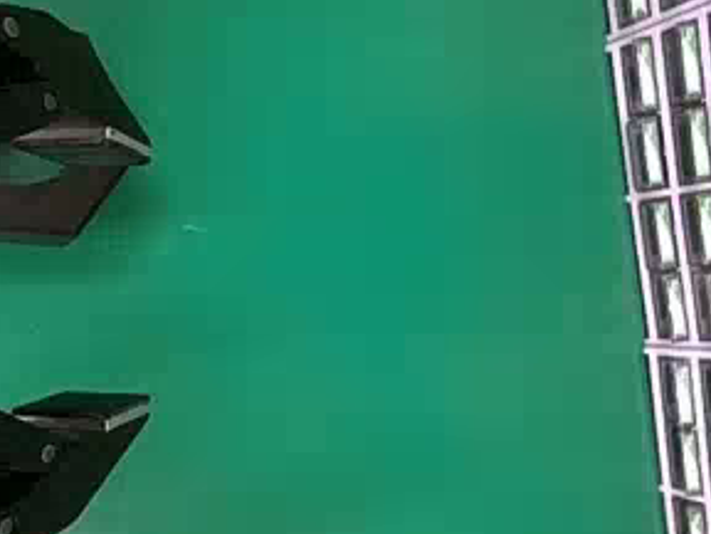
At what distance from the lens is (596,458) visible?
53.0 centimetres

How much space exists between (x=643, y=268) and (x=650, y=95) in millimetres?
178

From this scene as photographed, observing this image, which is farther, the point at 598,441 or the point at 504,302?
the point at 598,441

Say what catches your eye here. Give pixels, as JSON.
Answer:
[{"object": "nut", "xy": [13, 208]}]

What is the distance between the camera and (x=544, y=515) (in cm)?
49.8

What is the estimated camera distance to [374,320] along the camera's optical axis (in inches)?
16.74

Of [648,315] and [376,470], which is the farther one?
[648,315]

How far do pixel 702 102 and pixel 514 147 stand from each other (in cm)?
18.8

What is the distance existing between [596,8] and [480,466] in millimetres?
475

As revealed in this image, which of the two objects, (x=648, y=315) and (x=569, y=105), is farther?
(x=648, y=315)

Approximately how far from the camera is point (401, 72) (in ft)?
1.44

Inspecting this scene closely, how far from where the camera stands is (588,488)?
52.5 cm

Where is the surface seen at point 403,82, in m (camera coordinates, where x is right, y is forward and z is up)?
(0.040, 0.440, 0.151)

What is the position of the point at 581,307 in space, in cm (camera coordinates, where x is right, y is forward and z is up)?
(22.4, 51.7, -4.1)

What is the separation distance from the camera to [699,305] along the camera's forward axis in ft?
1.70

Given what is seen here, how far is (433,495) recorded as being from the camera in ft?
1.46

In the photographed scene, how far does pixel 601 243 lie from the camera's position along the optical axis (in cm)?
53.7

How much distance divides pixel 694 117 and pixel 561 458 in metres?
0.35
